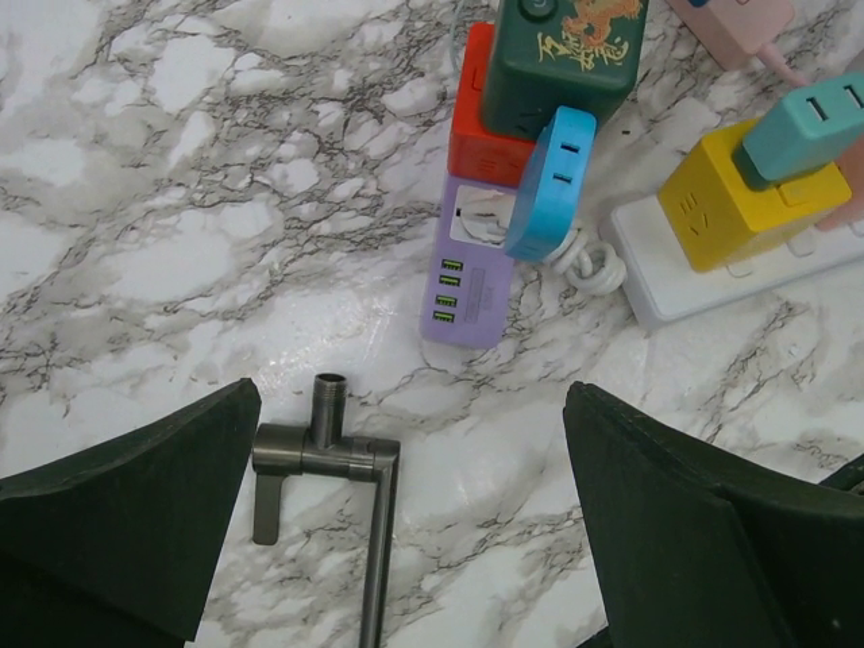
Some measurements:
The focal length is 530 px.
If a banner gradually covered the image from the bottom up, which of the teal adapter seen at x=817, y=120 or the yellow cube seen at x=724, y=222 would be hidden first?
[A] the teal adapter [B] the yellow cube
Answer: [B] the yellow cube
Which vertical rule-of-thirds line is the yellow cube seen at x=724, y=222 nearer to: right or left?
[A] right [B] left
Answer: [A] right
